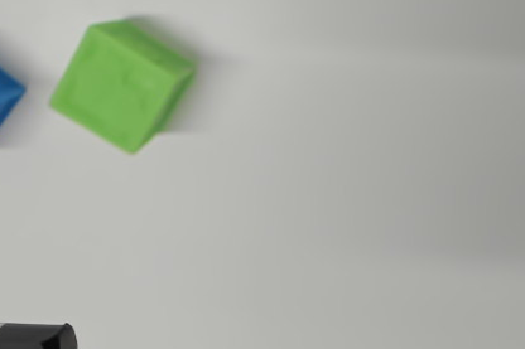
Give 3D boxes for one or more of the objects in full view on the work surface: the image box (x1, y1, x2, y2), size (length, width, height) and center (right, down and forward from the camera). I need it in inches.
green cube block: [50, 20, 196, 152], [2.3, 2.3, 2.1], [-3.0, -2.2, 15.9] in

